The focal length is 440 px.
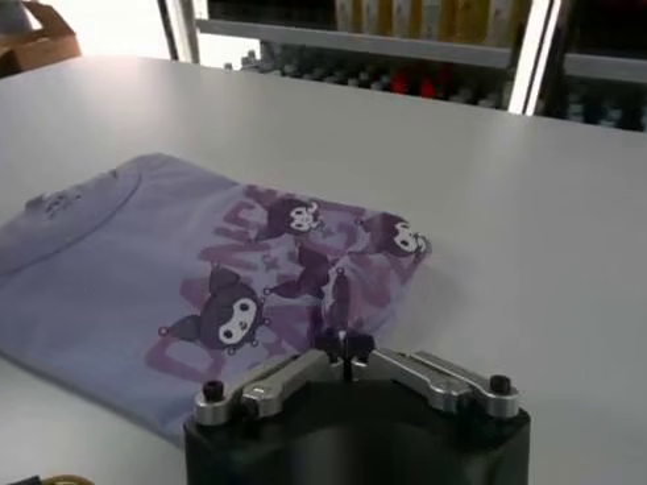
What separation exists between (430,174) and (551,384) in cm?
21.9

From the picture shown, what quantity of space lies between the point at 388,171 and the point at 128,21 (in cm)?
246.1

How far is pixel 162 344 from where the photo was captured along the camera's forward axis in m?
0.242

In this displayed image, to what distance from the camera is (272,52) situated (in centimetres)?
146.8

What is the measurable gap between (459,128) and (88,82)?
1.754 feet

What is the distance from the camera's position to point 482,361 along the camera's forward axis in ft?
0.783

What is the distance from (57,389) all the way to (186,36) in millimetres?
2258

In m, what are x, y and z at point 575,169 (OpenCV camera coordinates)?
(0.228, -0.066, 0.390)

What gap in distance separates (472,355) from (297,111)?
374 mm

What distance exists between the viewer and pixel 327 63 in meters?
1.346

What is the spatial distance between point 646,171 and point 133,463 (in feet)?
1.466

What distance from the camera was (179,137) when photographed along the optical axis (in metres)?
0.483

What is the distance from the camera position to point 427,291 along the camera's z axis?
28.2cm

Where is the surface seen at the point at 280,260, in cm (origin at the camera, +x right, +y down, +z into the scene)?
(-2.8, 1.1, 27.9)

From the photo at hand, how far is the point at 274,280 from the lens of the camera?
0.867 ft

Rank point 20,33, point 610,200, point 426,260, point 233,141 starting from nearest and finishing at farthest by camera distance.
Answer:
point 426,260 → point 610,200 → point 233,141 → point 20,33

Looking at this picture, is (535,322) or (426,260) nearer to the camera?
(535,322)

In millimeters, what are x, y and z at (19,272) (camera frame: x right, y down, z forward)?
(-206, 20, 297)

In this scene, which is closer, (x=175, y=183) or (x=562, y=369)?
(x=562, y=369)

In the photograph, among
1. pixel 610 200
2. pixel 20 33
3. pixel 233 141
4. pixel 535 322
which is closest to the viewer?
pixel 535 322

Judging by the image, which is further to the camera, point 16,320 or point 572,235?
point 572,235

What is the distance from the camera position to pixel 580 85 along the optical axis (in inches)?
41.71

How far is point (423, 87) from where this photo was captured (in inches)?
42.13
